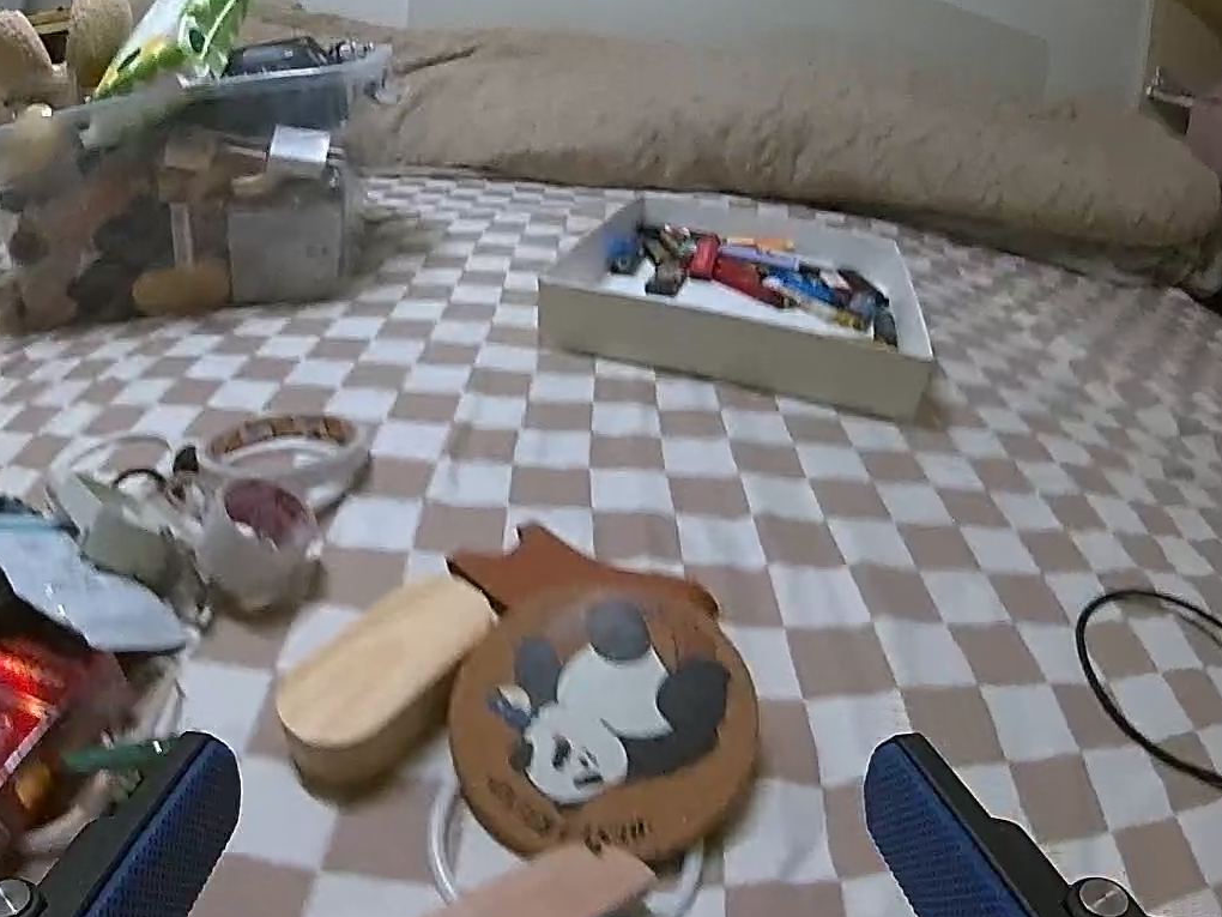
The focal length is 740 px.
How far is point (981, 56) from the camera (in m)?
0.970
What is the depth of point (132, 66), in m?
0.411
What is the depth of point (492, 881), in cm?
17.7
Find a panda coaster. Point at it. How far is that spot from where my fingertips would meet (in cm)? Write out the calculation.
Where the fingertips would meet: at (563, 729), depth ≈ 12.9 cm
Panda coaster: at (606, 710), depth ≈ 22.3 cm
Forward = object depth - fingertip depth = 22.3 - 12.9 = 9.4 cm
Right of the fingertips ≈ 1.4 cm
Down from the fingertips ≈ 2.0 cm
Total distance = √(forward² + right² + down²) = √(9.4² + 1.4² + 2.0²) = 9.7 cm
